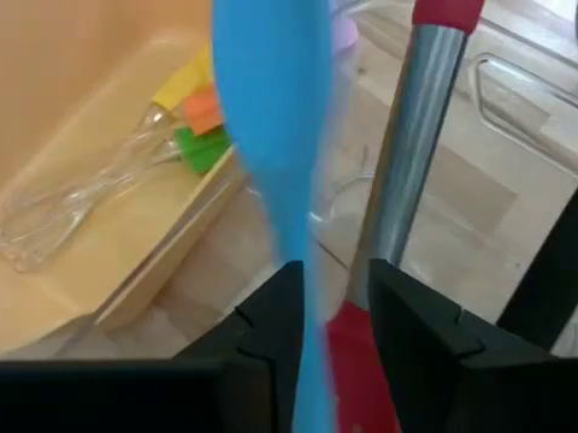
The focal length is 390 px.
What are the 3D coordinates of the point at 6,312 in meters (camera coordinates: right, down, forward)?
(-0.152, 0.052, 0.217)

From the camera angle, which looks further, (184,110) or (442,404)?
(184,110)

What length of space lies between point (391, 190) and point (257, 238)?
104 millimetres

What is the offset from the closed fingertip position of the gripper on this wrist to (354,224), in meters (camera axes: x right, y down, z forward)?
(0.021, -0.014, 0.111)

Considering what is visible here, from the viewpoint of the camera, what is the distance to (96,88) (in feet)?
0.843

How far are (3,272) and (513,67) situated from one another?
0.334 m

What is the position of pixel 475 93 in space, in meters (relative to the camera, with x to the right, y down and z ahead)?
(0.119, -0.079, 0.245)

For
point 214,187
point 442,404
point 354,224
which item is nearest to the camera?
point 442,404

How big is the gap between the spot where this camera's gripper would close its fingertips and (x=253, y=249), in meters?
0.118

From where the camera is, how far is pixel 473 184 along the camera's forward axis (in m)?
0.226

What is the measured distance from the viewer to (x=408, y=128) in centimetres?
12.9

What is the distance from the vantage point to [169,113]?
0.811 ft

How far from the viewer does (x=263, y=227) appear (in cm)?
22.5

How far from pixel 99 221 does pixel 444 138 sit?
8.32 inches

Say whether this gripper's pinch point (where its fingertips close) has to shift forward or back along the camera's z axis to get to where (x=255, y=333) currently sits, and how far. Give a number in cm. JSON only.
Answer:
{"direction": "back", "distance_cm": 4.2}

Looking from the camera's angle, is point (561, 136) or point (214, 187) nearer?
point (214, 187)

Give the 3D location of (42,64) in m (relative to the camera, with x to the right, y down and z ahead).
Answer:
(-0.138, -0.085, 0.225)

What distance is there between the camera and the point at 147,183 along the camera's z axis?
236mm

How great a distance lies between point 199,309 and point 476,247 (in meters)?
0.155

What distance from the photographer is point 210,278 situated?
0.217 meters

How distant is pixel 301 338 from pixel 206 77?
0.666 feet

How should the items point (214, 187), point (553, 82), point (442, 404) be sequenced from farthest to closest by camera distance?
point (553, 82) > point (214, 187) > point (442, 404)

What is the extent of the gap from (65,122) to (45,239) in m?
0.076

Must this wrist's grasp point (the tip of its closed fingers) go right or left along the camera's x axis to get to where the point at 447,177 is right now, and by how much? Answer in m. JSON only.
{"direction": "right", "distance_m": 0.078}

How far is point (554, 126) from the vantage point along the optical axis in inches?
9.17

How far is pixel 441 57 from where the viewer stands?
12.1 cm

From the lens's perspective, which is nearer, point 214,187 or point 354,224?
point 214,187
